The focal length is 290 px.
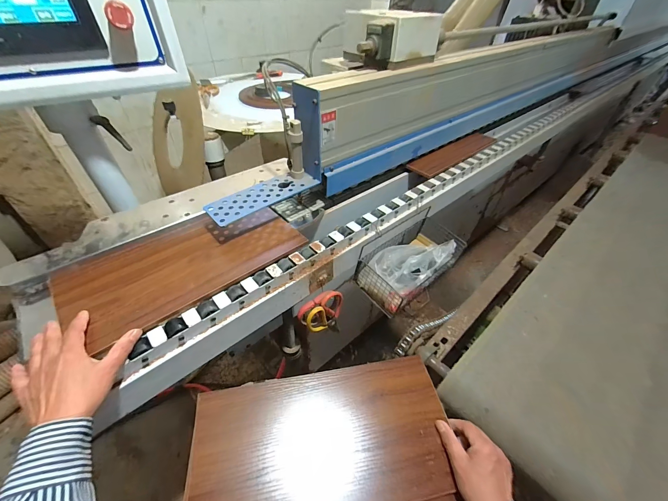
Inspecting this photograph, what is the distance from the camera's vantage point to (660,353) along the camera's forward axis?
729 mm

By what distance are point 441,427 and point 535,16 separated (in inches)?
62.13

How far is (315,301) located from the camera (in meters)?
0.606

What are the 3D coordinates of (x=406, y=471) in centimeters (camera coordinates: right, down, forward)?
(10.5, 32.1, 41.5)

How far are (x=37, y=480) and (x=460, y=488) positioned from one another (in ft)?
1.602

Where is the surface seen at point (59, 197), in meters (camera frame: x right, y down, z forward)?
(-1.471, -0.281, 1.529)

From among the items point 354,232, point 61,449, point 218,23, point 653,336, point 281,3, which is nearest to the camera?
point 61,449

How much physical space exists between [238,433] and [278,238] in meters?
0.330

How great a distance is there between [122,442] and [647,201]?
212.5 cm

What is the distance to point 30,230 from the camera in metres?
1.653

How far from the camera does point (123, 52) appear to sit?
0.482 meters

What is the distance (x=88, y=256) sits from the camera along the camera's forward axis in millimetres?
487

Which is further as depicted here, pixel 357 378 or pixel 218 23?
pixel 218 23

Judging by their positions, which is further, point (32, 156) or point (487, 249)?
point (487, 249)

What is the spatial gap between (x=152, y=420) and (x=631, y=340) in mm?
1601

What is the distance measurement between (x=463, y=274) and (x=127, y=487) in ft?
6.270

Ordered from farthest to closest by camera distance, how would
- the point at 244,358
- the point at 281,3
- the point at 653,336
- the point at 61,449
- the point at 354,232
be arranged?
the point at 281,3 > the point at 244,358 > the point at 653,336 > the point at 354,232 > the point at 61,449

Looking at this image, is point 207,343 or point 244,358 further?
point 244,358

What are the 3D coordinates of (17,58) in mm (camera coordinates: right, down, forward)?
(-470, -285, 425)

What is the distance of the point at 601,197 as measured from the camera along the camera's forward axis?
120.0 cm

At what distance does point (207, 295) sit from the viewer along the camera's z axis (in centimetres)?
46.1

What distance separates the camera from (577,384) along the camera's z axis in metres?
0.609

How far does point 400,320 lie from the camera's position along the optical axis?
1.528m
